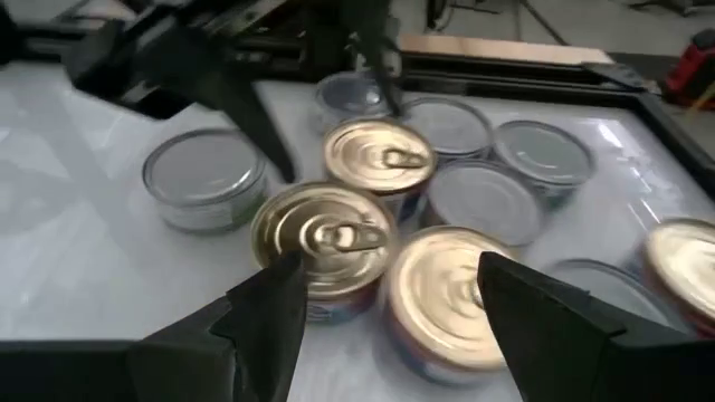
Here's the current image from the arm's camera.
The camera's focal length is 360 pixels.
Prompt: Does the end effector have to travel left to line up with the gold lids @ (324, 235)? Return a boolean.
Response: True

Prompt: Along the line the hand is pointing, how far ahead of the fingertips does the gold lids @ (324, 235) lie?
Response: 3.8 inches.

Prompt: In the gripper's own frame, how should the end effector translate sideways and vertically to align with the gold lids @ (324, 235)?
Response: Left: 1.3 inches, down: 1.5 inches.

